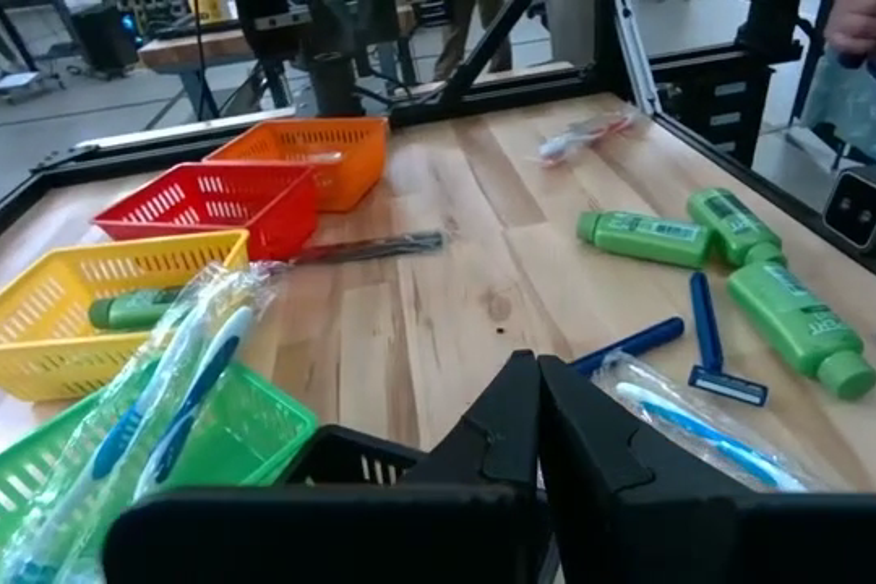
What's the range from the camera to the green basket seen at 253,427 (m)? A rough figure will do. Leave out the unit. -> 0.28
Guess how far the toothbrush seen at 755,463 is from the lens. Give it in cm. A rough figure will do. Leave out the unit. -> 25
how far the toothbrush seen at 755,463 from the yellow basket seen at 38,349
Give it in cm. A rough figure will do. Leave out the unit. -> 39
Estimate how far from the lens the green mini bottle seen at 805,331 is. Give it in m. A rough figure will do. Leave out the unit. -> 0.29
